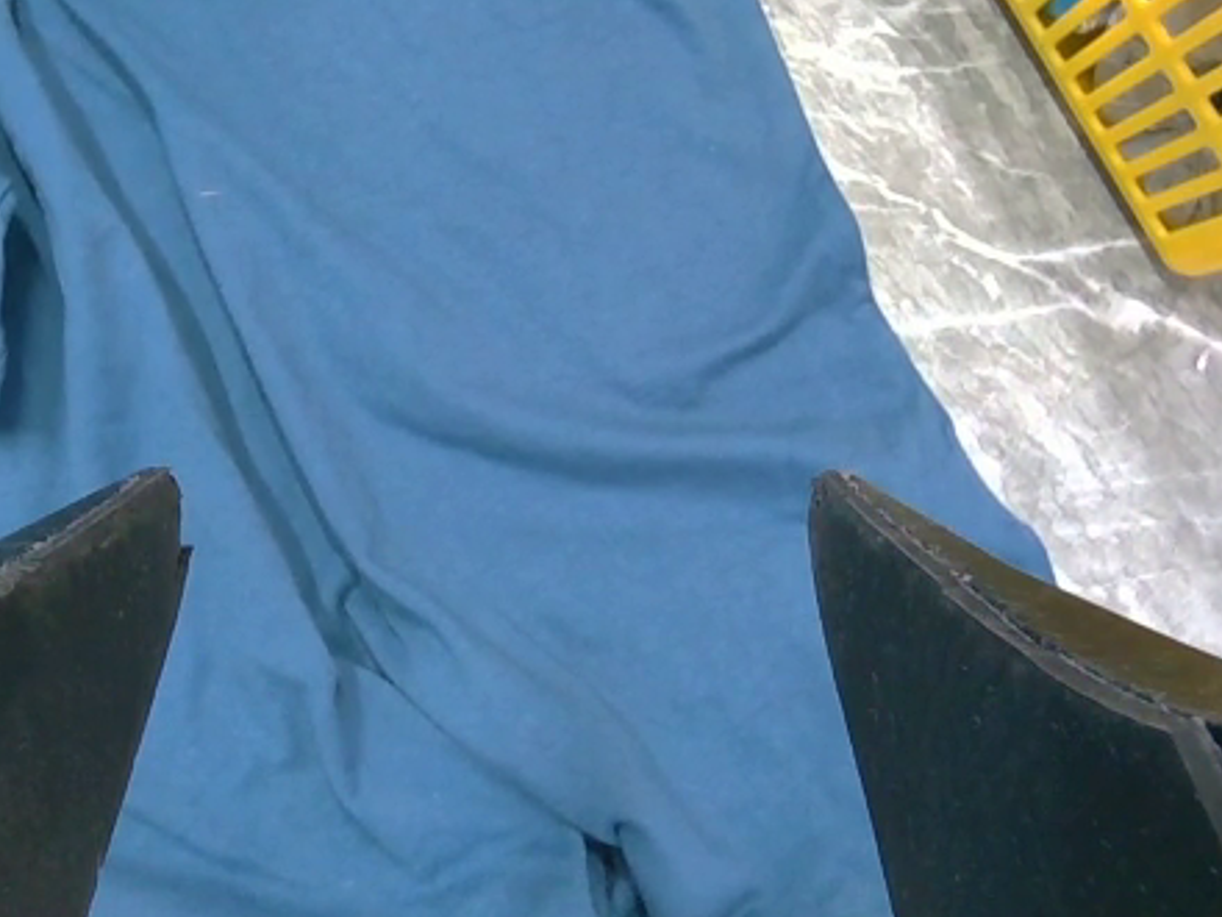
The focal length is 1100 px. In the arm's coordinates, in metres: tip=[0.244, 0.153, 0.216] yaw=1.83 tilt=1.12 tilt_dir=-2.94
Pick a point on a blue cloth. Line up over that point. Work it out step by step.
Blue cloth: pixel (334, 23)
Going straight down, the gripper lands at: (448, 573)
Error right in the image: about -0.044 m
Error up in the image: about 0.189 m
Image right, in the arm's axes = (cos(yaw), sin(yaw)) = (cos(1.83), sin(1.83)) = (-0.256, 0.967)
Image up, in the arm's axes = (-sin(yaw), cos(yaw)) = (-0.967, -0.256)
Move = error right * image right + error up * image up = -0.044 * (-0.256, 0.967) + 0.189 * (-0.967, -0.256) = (-0.171, -0.091) m
Target = tip + move = (0.244, 0.153) + (-0.171, -0.091) = (0.073, 0.062) m
Distance to move = sqrt((-0.171)^2 + (-0.091)^2) = 0.194 m
Lined up before moving (within 0.02 m)? 0.194 >= 0.02, so no
